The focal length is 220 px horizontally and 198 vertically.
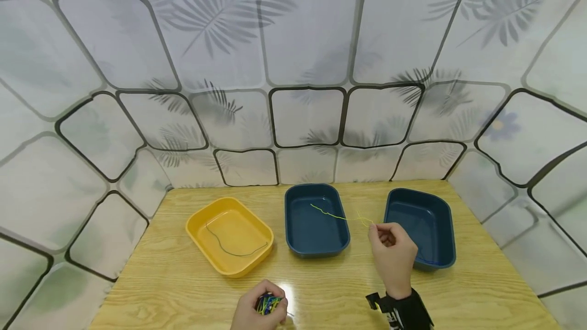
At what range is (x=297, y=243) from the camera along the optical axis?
616 mm

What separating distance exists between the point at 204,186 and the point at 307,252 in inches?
17.39

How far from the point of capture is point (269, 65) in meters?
0.494

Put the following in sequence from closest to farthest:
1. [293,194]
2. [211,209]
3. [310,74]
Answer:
1. [310,74]
2. [211,209]
3. [293,194]

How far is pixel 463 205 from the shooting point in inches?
27.46

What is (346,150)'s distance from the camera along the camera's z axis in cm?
66.9

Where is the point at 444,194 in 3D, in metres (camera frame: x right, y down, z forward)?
(0.509, 0.112, 0.739)

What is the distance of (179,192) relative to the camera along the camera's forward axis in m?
0.780

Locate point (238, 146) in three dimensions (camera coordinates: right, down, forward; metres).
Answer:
(-0.160, -0.061, 0.654)

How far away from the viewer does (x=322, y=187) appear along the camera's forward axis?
2.295 feet

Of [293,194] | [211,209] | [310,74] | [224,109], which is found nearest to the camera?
[310,74]

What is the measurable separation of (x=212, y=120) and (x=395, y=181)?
0.641 metres

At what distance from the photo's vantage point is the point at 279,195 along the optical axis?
2.514 feet

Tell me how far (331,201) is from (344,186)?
11.3cm

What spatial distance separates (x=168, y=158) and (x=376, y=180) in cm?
69.7

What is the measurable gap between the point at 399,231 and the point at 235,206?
45.3 cm

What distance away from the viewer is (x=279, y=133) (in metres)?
0.629

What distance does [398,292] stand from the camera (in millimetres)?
370

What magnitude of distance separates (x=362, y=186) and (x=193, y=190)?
0.602 m

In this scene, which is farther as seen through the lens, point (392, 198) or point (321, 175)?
point (321, 175)

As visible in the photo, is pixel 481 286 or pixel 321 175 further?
pixel 321 175

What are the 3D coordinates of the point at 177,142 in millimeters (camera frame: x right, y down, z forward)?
(-330, -69, 631)

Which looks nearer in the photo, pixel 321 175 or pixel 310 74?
pixel 310 74
